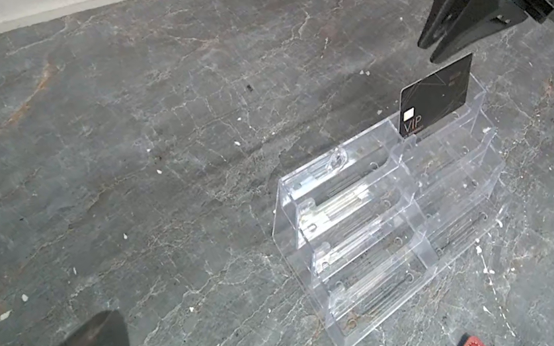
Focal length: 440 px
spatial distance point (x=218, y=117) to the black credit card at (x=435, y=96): 0.21 m
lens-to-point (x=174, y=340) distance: 0.37 m
